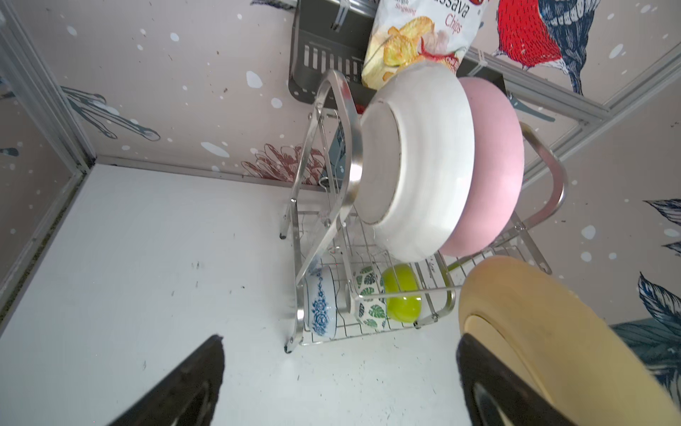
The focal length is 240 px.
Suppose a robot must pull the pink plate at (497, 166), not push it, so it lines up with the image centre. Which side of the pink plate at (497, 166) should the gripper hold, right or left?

Left.

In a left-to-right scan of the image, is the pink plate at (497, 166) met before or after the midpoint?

After.

